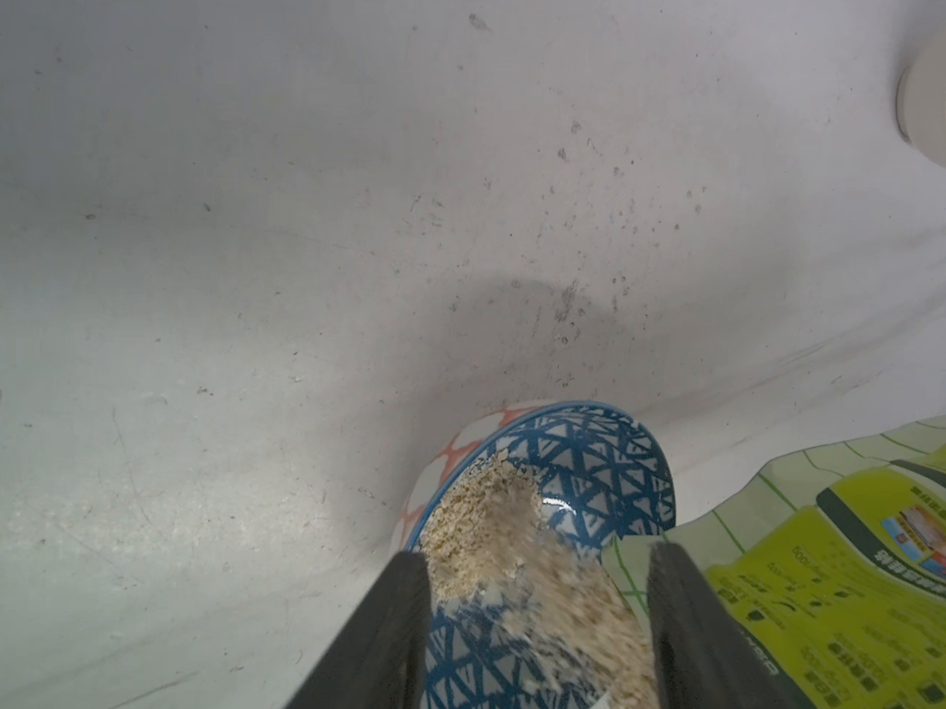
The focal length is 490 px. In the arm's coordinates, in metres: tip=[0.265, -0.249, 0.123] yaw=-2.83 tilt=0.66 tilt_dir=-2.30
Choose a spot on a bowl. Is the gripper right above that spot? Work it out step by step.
Bowl: pixel (594, 456)
Going straight down, the gripper lands at: (360, 399)
Offset right in the picture ≈ 0.090 m
Offset up in the picture ≈ -0.034 m
Picture right, in the arm's axes = (cos(yaw), sin(yaw)) = (cos(-2.83), sin(-2.83)) = (-0.952, -0.307)
Picture up, in the arm's axes = (-sin(yaw), cos(yaw)) = (0.307, -0.952)
Move = offset right × picture right + offset up × picture up = 0.090 × (-0.952, -0.307) + (-0.034) × (0.307, -0.952) = (-0.096, 0.005) m
Goal = tip + move = (0.265, -0.249) + (-0.096, 0.005) = (0.169, -0.244) m
Length of the move = √((-0.096)² + 0.005²) = 0.096 m
Lined up (within 0.02 m)? 0.096 ≥ 0.02, so no
